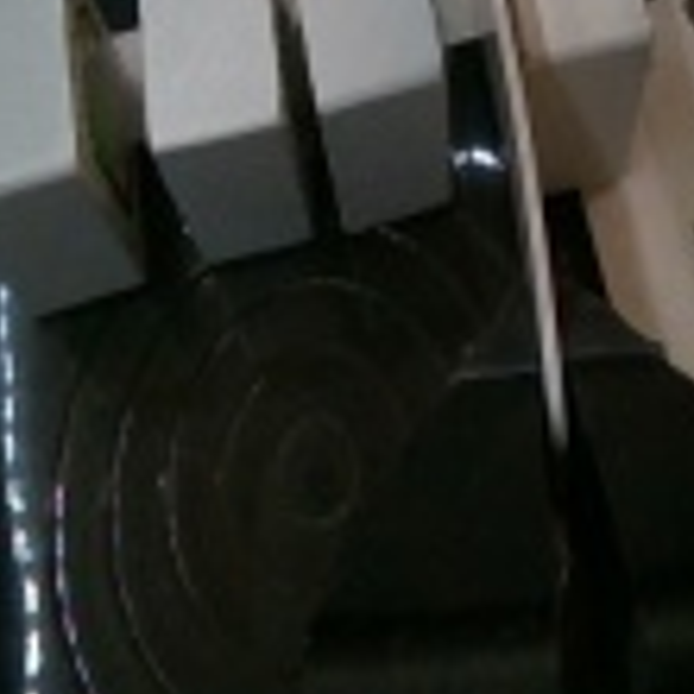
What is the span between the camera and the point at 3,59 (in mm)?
181

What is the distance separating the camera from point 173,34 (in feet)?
0.590

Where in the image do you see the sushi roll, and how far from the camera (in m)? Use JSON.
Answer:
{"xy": [211, 59], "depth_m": 0.178}

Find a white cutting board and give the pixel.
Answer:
(520, 154)

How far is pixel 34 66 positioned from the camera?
0.591 ft

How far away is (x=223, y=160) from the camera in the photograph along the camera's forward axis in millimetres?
181
